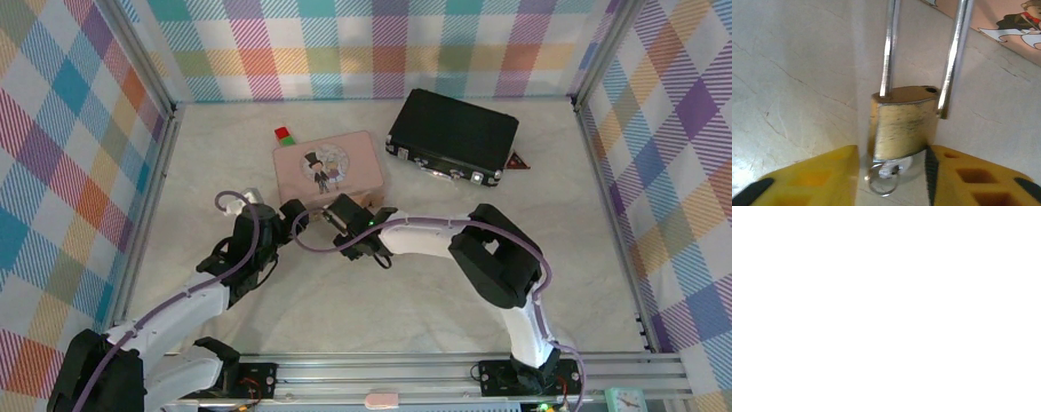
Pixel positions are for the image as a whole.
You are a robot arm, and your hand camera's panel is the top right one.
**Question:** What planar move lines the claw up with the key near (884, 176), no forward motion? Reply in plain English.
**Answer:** To center the key near (884, 176) on the tool axis, the gripper moves 4mm left and 9mm down.

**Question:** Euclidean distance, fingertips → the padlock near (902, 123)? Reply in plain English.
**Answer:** The straight-line distance between the gripper tips and the padlock near (902, 123) is 25mm.

